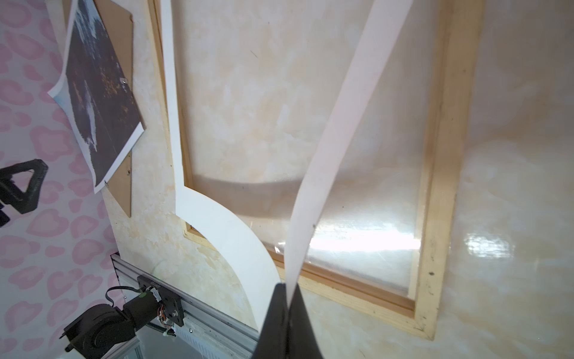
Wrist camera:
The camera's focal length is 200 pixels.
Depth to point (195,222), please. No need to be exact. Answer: Approx. 32 cm.
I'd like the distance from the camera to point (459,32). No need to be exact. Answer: Approx. 12 cm.
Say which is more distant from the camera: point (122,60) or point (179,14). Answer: Point (122,60).
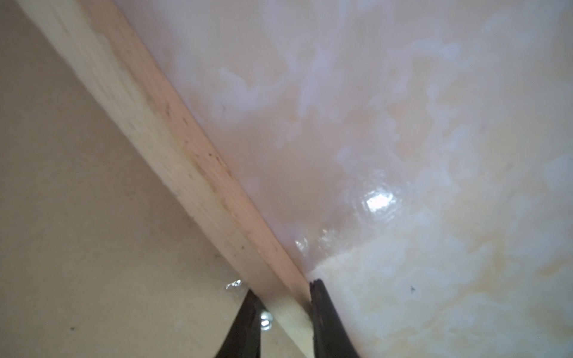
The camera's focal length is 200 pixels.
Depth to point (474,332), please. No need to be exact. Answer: Approx. 11 cm.
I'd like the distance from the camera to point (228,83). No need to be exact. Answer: Approx. 7 cm.
